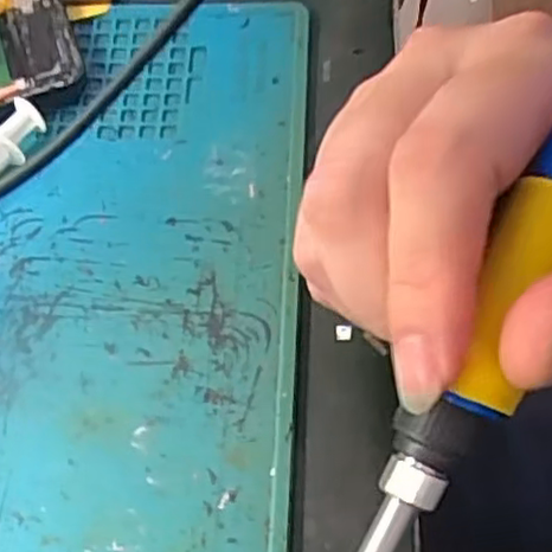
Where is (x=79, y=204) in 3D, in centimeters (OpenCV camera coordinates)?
(-7.1, -2.5, 28.3)

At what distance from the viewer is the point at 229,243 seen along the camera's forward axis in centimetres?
27.4

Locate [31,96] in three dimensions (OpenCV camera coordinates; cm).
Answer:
(-9.3, -6.6, 30.1)

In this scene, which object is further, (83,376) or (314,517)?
(83,376)

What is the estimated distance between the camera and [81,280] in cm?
26.6

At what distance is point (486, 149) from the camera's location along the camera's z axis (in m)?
0.15

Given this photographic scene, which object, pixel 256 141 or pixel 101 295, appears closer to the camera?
pixel 101 295

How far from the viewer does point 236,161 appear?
0.29m

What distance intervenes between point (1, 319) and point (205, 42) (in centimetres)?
14.0

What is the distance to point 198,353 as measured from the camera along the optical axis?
251 mm

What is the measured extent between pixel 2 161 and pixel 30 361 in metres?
0.08

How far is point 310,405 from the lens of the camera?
24.1 cm

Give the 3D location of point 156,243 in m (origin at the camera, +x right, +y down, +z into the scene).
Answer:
(-0.042, -0.011, 0.274)

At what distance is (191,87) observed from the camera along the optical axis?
0.32 metres

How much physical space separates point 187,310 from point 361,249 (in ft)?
0.35

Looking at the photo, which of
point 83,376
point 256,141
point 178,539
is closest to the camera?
point 178,539

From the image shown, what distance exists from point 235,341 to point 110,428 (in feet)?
0.16

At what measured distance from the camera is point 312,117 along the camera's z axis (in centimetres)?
30.4

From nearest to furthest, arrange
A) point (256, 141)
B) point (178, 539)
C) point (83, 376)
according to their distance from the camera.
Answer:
point (178, 539)
point (83, 376)
point (256, 141)

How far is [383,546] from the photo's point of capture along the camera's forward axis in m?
0.16

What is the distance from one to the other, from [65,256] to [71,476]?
0.267ft

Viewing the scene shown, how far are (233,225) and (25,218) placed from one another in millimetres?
75
